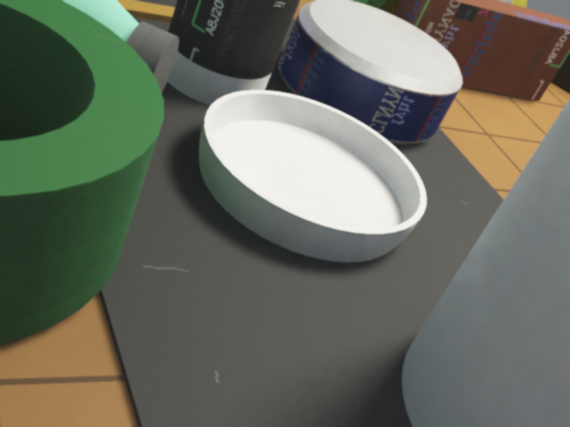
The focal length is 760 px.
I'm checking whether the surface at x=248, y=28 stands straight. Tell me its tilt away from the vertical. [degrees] 0
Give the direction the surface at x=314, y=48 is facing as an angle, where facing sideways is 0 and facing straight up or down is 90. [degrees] 1
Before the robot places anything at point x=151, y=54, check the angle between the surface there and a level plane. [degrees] 43
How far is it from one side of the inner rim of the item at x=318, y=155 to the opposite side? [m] 0.085
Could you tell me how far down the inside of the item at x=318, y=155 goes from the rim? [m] 0.012
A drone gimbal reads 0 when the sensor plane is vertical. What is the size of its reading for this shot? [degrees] 33
